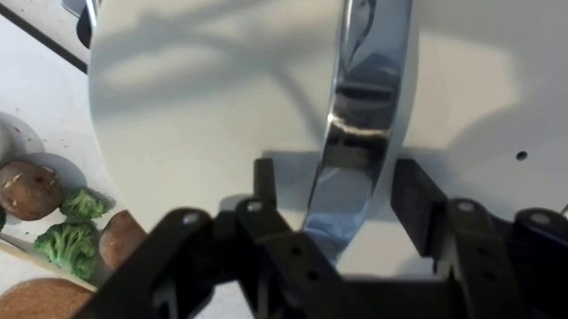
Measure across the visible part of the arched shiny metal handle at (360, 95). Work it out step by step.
Real size ≈ 2.1 cm
Edge pixels: (332, 90), (397, 102)
Apparent size = √((397 - 332)² + (102 - 90)²) = 66 px
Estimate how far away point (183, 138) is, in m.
0.16
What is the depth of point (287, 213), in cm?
17.3
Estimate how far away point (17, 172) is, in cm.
32.5
